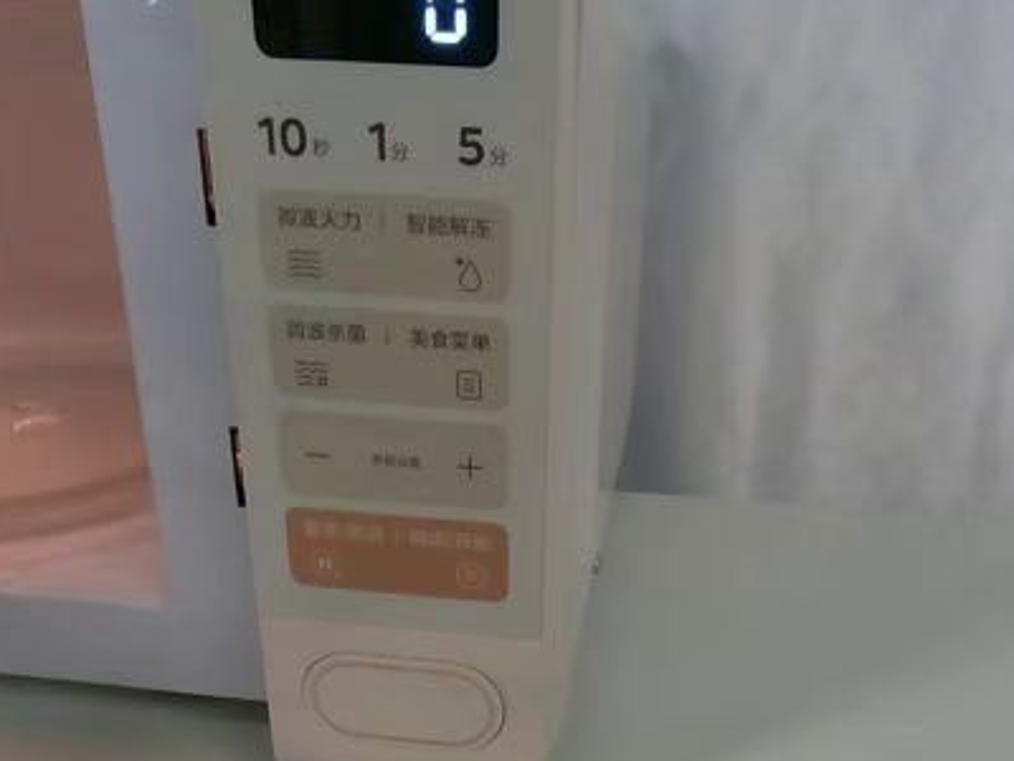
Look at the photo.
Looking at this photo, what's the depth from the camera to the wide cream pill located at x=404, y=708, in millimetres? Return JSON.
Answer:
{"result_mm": 281}
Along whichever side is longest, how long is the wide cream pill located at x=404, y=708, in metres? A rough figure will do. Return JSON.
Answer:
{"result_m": 0.06}
